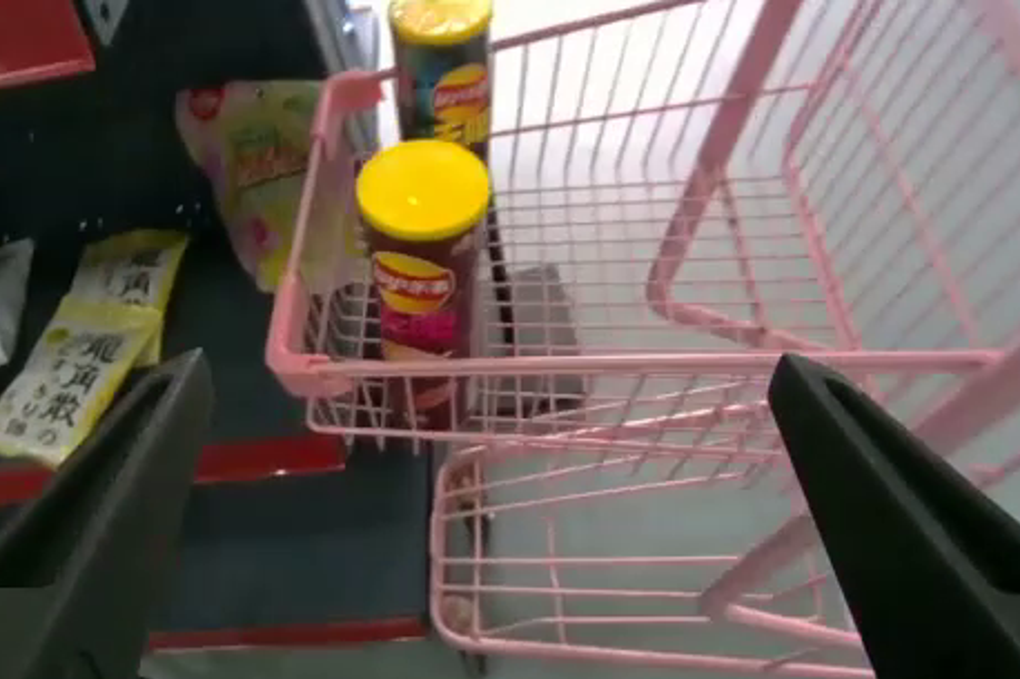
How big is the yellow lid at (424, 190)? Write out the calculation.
Real size ≈ 6.7 cm
Edges: (357, 190), (491, 190)
Apparent size = 491 − 357 = 134 px
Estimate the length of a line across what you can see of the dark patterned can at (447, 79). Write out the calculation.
Real size ≈ 6.2 cm
Edges: (397, 79), (488, 79)
Apparent size = 488 − 397 = 91 px
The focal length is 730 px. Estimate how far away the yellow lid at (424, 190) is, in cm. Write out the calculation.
Depth = focal length × real size ÷ apparent size = 730 × 6.7 ÷ 134 = 36.5 cm
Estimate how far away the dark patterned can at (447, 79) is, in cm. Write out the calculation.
Depth = focal length × real size ÷ apparent size = 730 × 6.2 ÷ 91 = 49.7 cm
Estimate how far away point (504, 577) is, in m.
1.065
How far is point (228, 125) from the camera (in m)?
0.668
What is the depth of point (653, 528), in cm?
110.1
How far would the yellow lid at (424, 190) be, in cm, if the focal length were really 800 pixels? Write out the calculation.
Depth = focal length × real size ÷ apparent size = 800 × 6.7 ÷ 134 = 40.0 cm
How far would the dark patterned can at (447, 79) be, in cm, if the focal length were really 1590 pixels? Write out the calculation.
Depth = focal length × real size ÷ apparent size = 1590 × 6.2 ÷ 91 = 108.3 cm
